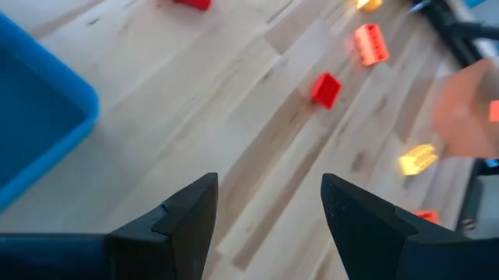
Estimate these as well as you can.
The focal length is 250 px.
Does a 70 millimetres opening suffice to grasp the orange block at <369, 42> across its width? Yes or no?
Yes

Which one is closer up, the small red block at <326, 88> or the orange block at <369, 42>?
The small red block

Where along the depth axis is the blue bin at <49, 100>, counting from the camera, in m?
About 0.231 metres

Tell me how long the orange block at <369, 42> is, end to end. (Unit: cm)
About 6.5 centimetres

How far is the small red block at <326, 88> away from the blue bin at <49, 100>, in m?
About 0.322 metres

